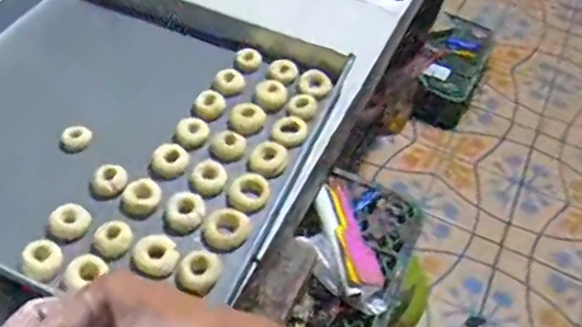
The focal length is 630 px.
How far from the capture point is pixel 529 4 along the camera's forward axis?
2706mm

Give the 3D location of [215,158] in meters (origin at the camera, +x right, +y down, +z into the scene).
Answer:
(-0.088, -0.006, 0.732)

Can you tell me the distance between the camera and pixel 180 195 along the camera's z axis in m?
0.687

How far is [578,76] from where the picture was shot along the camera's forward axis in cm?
229.8

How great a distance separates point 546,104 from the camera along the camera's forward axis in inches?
86.92

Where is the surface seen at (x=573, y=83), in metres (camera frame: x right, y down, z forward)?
(1.020, -0.287, 2.276)

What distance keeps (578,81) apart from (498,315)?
41.31 inches

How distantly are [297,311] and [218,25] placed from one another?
0.401 metres

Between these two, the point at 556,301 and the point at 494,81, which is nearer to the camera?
the point at 556,301

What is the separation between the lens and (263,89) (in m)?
0.806

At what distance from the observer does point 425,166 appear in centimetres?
194.9

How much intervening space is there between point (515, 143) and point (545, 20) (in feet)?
3.040

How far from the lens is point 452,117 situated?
2.009 meters

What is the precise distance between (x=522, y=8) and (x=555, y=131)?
2.462ft

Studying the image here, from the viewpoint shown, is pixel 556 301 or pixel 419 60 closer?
pixel 556 301

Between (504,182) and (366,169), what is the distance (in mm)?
469

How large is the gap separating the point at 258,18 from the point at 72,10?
12.36 inches

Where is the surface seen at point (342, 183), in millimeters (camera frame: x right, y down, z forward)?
(77, 30, 938)

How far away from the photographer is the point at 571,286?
176.8 cm

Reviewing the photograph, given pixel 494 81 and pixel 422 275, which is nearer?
pixel 422 275

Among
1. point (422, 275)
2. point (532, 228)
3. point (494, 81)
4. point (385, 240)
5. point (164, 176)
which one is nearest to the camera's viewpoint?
point (164, 176)

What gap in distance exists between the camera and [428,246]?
178.1 centimetres

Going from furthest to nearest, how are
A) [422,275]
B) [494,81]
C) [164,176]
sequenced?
[494,81]
[422,275]
[164,176]
